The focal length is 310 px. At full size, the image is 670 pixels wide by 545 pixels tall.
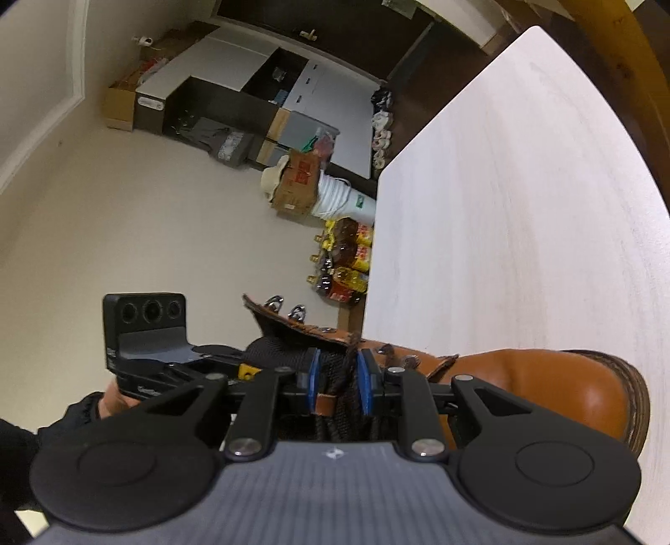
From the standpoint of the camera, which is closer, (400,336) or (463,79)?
(400,336)

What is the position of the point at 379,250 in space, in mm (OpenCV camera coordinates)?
(62, -58, 482)

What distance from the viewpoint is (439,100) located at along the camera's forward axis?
5.807ft

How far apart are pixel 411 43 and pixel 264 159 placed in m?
2.156

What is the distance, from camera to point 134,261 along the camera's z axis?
5.523ft

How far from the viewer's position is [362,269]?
6.569ft

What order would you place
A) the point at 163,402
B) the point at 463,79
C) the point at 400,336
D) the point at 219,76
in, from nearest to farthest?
the point at 163,402 → the point at 400,336 → the point at 463,79 → the point at 219,76

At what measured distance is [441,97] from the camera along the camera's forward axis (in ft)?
5.727

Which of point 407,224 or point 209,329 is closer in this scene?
point 407,224

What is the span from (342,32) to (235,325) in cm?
327.7

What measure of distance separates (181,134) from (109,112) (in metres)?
0.728

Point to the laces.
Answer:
(341, 403)

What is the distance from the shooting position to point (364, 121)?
261.6 cm

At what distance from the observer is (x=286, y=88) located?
9.782 feet

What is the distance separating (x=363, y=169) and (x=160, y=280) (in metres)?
1.692

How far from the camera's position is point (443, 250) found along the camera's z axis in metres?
0.328

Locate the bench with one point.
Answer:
(524, 210)

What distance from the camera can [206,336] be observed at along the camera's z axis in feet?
5.723

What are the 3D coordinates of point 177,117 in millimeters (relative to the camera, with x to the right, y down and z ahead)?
(-1398, -1467, 2138)
